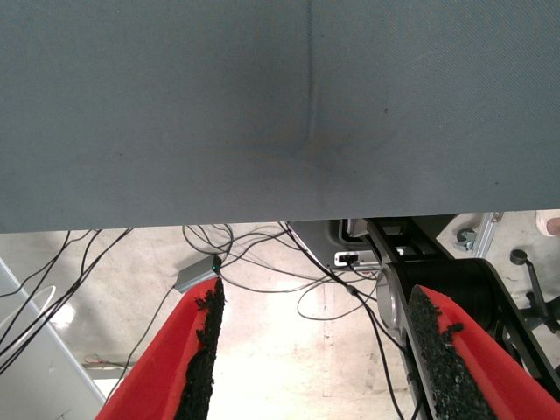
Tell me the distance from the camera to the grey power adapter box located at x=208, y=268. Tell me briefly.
I'd say 1416mm.
